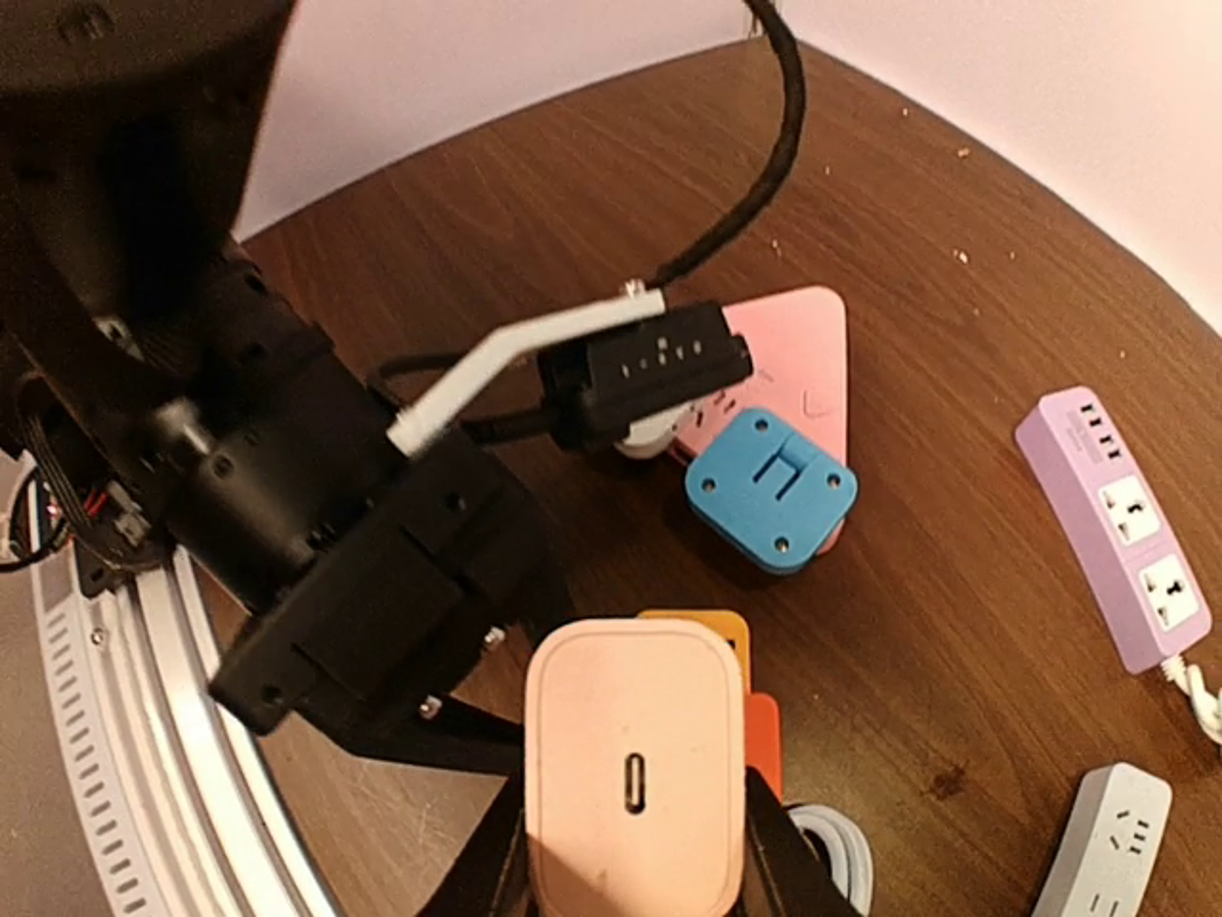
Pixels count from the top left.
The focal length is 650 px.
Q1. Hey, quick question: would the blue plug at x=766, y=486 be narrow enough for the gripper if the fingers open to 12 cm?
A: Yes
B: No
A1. A: Yes

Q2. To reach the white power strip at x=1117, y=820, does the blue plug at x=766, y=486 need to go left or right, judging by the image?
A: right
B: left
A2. A: right

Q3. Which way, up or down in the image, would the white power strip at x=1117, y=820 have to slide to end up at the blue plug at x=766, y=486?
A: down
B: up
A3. B: up

